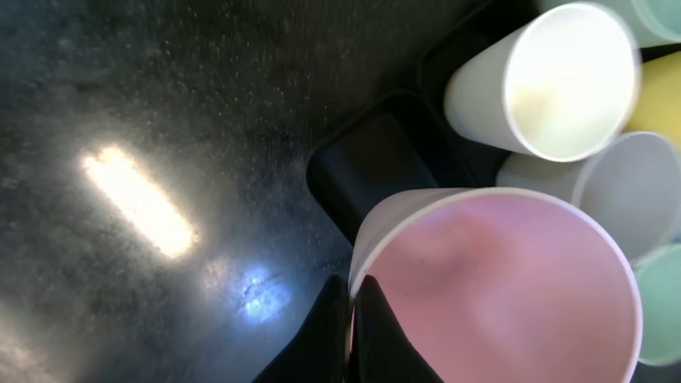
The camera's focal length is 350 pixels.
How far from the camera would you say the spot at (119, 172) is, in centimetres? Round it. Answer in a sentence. The distance between the lens and the spot at (119, 172) is 21 cm.
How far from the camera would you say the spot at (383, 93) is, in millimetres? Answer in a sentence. The distance between the lens and the spot at (383, 93) is 234 mm.
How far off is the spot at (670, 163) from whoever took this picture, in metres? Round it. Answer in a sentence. The depth of the spot at (670, 163) is 0.19 m.
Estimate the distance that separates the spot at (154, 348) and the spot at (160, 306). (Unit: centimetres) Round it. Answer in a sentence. As the crow flies, the spot at (154, 348) to the spot at (160, 306) is 3 cm.
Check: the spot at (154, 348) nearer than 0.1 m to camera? No.
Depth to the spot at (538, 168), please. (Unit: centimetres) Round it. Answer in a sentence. The camera is separated from the spot at (538, 168) by 22 cm.
